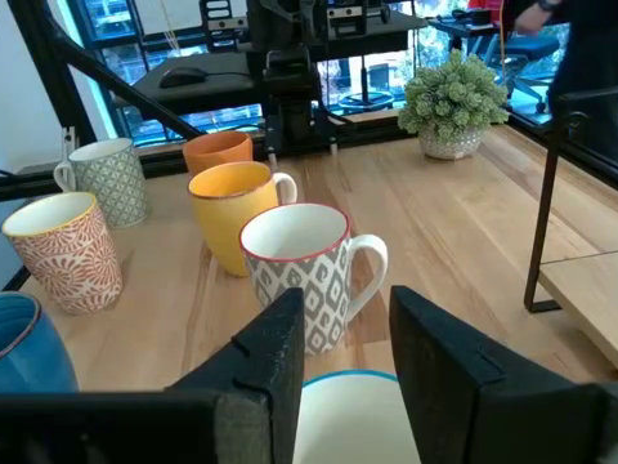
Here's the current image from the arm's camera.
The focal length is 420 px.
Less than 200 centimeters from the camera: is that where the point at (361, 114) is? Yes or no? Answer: yes
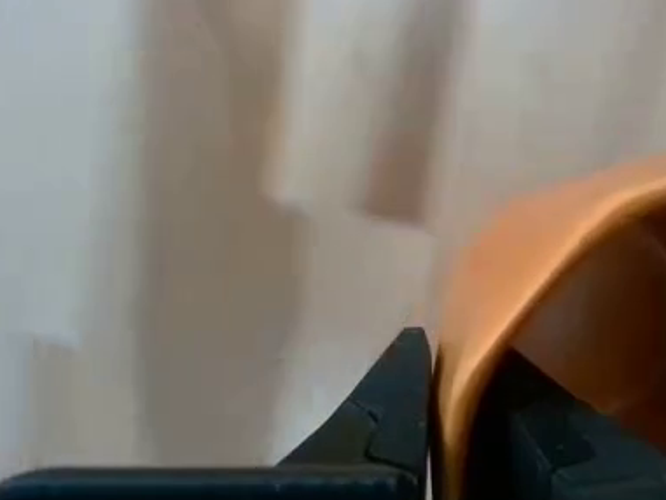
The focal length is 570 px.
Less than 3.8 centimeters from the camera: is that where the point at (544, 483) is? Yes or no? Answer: no
